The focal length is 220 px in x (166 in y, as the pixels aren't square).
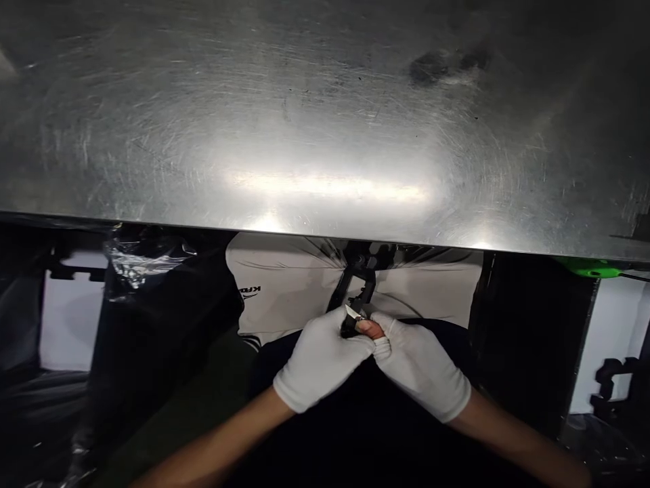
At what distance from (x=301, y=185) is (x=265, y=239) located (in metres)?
0.172

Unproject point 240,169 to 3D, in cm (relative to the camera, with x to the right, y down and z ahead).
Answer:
(-7.0, -8.6, 21.6)

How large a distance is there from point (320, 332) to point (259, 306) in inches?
5.75

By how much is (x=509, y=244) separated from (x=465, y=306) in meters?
0.211

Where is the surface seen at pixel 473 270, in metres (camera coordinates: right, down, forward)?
(0.256, 0.061, 0.334)

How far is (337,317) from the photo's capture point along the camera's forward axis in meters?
0.262

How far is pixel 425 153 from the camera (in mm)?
195

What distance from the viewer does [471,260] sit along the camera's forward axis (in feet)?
1.069

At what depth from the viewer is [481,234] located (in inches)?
7.83

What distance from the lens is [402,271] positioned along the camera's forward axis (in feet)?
1.138

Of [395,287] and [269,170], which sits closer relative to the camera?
[269,170]

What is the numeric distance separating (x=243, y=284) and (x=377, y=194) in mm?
282

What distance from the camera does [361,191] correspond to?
20.5 centimetres

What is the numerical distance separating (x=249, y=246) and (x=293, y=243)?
6.1cm

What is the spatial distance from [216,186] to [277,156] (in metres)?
0.063

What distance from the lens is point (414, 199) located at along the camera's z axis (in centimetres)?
20.0

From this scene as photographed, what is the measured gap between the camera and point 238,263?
368mm

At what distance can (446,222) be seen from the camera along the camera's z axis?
0.657 ft

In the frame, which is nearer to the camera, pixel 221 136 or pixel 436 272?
pixel 221 136

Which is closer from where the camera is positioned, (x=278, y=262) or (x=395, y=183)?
(x=395, y=183)

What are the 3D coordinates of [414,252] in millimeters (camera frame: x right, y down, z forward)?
(152, 19, 351)
